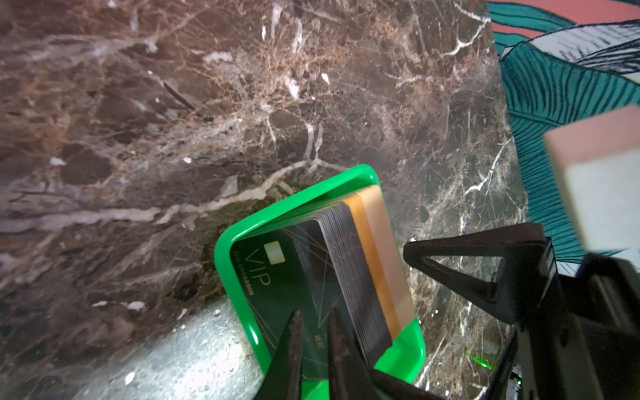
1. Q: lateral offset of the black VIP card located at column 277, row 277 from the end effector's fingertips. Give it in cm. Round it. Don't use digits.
Left by two centimetres.
